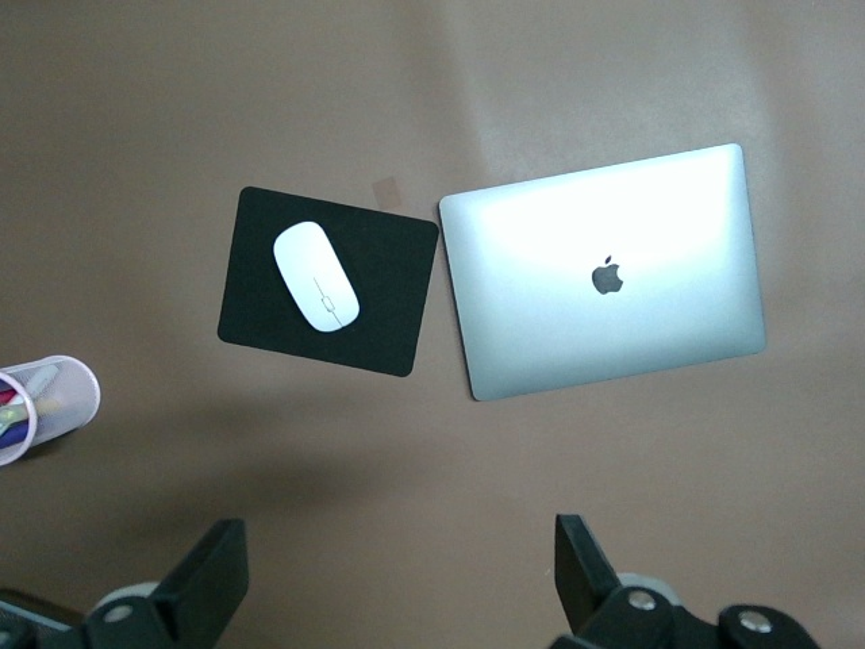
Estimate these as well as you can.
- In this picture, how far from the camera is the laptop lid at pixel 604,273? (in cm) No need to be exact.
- Its depth is about 52 cm.
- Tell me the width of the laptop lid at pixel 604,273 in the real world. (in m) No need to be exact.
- Around 0.21 m, I'd say.
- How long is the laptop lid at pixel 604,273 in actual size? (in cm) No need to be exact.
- It comes to about 30 cm.
